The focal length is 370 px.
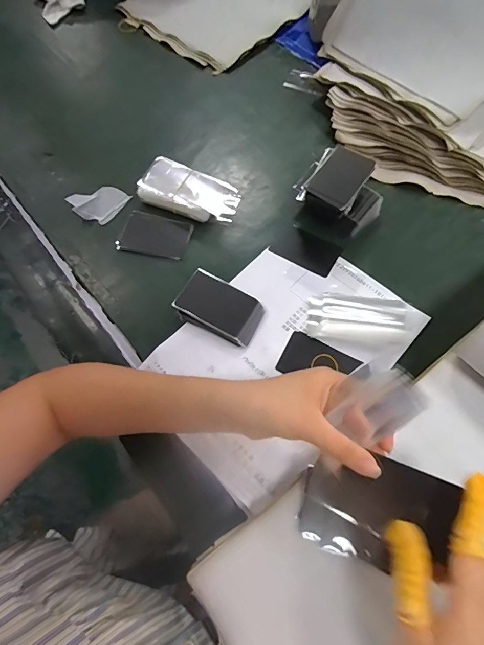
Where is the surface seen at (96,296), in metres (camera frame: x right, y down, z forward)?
(-0.177, -0.032, 0.451)

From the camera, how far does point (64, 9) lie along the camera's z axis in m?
0.726

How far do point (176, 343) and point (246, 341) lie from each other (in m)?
0.081

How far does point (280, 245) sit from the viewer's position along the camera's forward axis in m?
0.488

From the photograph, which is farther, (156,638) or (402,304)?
(402,304)

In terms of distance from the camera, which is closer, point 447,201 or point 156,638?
point 156,638

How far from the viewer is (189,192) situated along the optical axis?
491mm

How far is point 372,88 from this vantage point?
555 mm

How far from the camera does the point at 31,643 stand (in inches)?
9.11

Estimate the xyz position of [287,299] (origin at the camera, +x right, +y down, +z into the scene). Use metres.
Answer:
(0.055, -0.028, 0.452)

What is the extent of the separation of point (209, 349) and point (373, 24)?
573 millimetres

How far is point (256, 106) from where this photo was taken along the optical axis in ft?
1.933

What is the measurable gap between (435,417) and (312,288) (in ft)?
0.640

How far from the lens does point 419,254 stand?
1.570 feet

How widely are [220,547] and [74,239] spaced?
1.332ft

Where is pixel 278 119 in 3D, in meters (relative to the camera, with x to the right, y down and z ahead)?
(0.057, -0.318, 0.580)

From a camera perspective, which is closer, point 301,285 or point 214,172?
point 301,285

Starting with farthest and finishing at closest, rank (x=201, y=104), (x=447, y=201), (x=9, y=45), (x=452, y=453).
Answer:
1. (x=9, y=45)
2. (x=201, y=104)
3. (x=447, y=201)
4. (x=452, y=453)

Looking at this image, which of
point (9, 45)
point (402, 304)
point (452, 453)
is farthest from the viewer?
point (9, 45)

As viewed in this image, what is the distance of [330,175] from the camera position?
0.476 meters

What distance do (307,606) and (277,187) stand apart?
0.479 meters

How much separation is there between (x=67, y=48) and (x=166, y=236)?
535mm

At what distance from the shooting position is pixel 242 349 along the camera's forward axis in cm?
42.5
